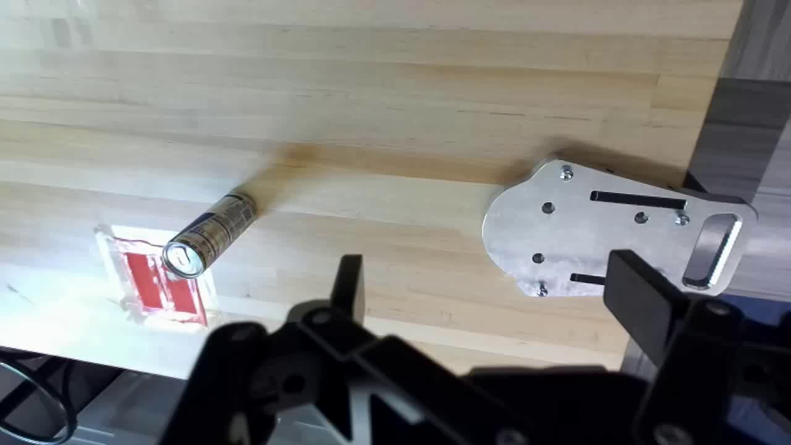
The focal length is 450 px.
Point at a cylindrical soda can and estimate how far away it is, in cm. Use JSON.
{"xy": [201, 241], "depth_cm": 52.4}
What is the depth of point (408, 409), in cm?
8.2
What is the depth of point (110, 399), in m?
1.450
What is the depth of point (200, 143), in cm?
59.6
